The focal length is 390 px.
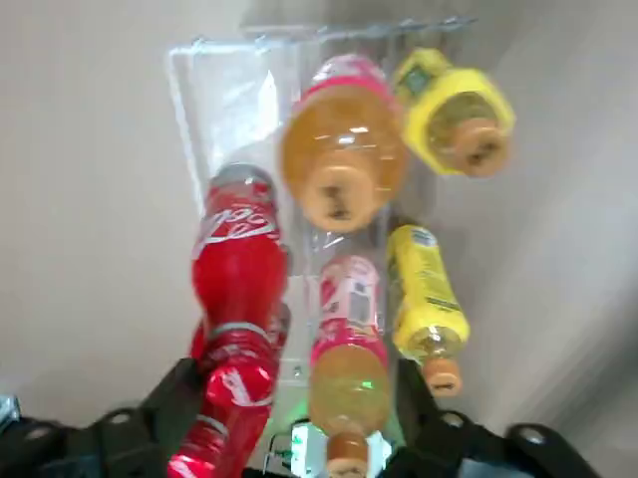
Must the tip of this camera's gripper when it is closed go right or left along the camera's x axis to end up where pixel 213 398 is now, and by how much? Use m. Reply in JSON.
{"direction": "left", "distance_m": 0.031}

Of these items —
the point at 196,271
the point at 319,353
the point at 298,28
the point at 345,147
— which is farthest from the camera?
the point at 298,28

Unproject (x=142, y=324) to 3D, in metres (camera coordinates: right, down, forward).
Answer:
(-0.285, 0.127, 0.614)

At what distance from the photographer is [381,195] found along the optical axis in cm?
15.3

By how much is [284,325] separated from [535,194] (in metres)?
0.328

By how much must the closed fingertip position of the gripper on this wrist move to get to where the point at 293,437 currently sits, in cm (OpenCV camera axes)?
(-4.1, 30.3, 54.7)

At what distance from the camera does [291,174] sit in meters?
0.172

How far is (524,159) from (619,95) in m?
0.103

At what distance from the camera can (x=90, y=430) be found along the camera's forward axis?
100 millimetres

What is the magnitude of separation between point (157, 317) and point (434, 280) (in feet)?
1.425

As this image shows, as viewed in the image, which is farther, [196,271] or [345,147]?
[196,271]

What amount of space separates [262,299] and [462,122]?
0.486 ft

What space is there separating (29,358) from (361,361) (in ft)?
2.220

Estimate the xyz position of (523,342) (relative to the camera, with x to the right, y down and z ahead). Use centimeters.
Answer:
(30.3, 14.5, 57.2)

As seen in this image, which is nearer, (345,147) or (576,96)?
(345,147)

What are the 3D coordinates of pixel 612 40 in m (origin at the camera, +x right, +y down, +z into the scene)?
(0.278, -0.195, 0.366)

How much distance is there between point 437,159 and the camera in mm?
254

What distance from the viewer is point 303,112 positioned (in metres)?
0.179

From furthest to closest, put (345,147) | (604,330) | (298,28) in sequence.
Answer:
(604,330) → (298,28) → (345,147)

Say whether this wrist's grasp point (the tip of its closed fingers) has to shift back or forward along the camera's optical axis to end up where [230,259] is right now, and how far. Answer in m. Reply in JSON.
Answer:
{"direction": "forward", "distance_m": 0.031}

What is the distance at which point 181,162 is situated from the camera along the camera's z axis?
0.465 m

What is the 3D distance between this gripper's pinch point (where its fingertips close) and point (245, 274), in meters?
0.053

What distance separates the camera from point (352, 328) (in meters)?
0.325

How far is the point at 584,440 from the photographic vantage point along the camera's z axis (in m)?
0.680

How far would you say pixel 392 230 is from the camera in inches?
19.25

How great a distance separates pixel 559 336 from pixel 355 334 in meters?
0.406

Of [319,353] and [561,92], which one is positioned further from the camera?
[561,92]
